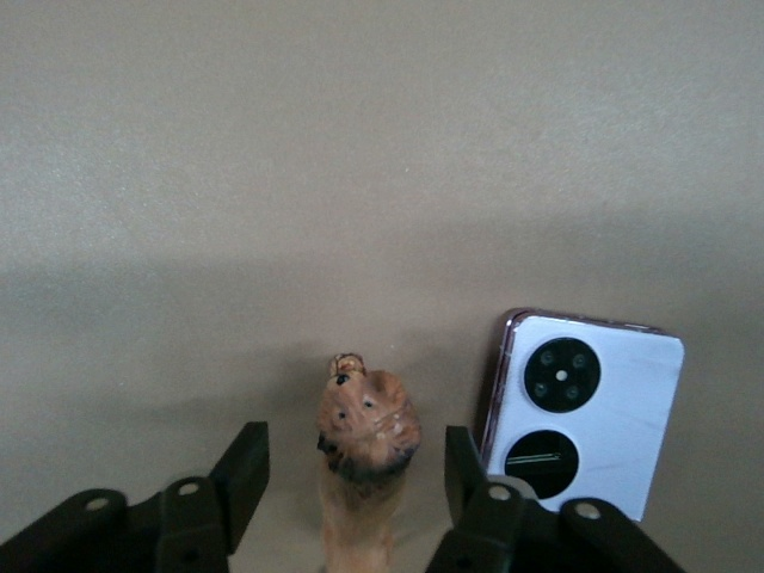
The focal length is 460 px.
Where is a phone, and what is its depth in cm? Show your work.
Pixel: (581, 394)
Endpoints: (490, 396), (664, 431)
Apparent size = √((664 - 490)² + (431 - 396)²) = 177 px
Physical size ≈ 7.2 cm
Distance from the camera = focal length · physical size / apparent size = 460 · 7.2 / 177 = 18.7 cm
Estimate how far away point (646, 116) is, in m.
0.19
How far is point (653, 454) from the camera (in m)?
0.19
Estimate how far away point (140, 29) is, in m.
0.17
